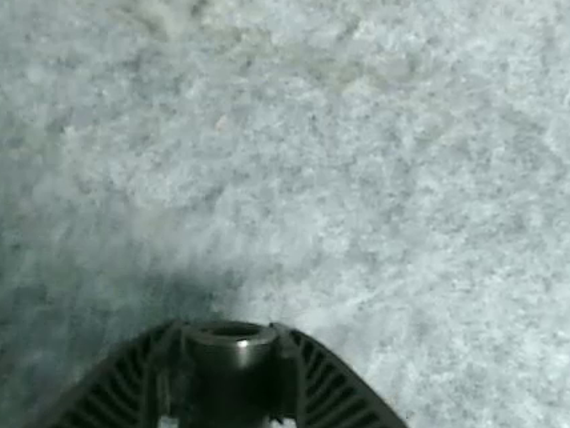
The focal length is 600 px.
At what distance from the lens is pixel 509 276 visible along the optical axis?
0.474ft

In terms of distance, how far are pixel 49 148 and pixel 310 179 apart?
0.194 ft

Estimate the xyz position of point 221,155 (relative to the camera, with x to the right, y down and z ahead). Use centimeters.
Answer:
(-1.5, -1.4, 13.8)

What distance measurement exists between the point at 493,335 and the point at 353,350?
0.109 ft

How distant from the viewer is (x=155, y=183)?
0.441 ft

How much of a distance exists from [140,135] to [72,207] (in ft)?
0.072

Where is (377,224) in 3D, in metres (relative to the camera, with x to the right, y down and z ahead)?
(0.022, 0.003, 0.142)

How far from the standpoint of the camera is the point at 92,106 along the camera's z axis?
13.5cm

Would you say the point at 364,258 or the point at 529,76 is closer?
the point at 364,258

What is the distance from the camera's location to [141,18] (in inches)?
5.68

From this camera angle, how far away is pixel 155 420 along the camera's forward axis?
10.1cm

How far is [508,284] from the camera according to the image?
144 mm

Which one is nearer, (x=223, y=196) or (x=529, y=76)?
(x=223, y=196)

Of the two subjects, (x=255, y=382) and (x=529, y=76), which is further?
(x=529, y=76)

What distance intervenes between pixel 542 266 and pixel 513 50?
58 mm

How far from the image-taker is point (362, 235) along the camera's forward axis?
5.55 inches

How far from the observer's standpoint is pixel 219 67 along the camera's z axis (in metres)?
0.143

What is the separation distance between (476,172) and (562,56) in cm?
4.7

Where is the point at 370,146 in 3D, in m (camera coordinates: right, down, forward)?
(0.021, -0.016, 0.145)

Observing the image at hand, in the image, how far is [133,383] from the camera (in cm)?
10.0

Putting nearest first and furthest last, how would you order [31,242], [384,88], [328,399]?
[328,399] → [31,242] → [384,88]

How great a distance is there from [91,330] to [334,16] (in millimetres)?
97

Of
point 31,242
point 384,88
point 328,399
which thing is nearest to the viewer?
point 328,399
